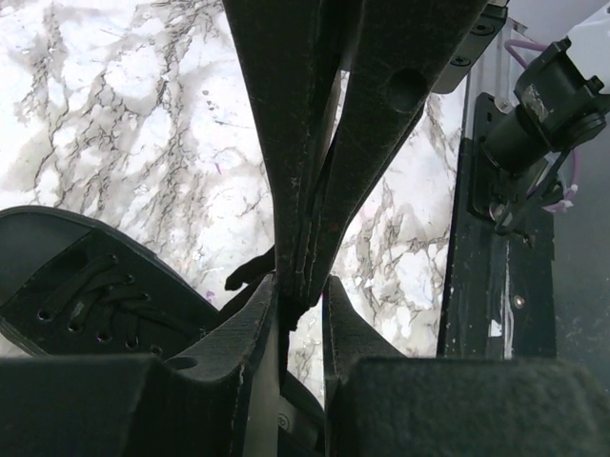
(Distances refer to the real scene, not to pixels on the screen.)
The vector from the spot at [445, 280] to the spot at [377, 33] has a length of 34.9 centimetres.
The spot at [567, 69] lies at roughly 36.4 centimetres from the camera.
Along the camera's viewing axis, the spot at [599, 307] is 43.2 centimetres out.
